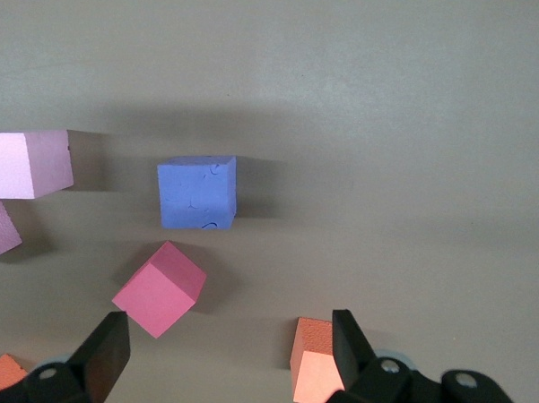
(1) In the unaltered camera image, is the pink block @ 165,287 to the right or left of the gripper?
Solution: left
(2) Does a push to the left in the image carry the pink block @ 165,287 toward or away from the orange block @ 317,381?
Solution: away from
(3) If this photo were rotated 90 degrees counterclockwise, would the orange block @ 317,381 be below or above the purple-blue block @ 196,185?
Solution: above
